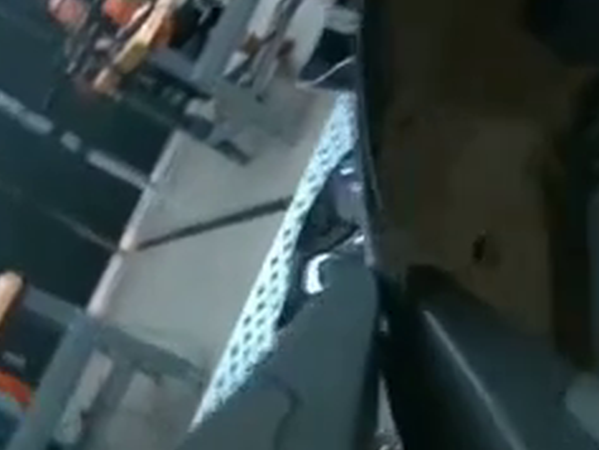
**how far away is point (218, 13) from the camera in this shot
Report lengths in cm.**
It's 357.3 cm away.

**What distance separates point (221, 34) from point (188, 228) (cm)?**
roughly 111.0 cm

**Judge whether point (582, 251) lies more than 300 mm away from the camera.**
Nope

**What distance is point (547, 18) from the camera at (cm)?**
12.6 cm from the camera.

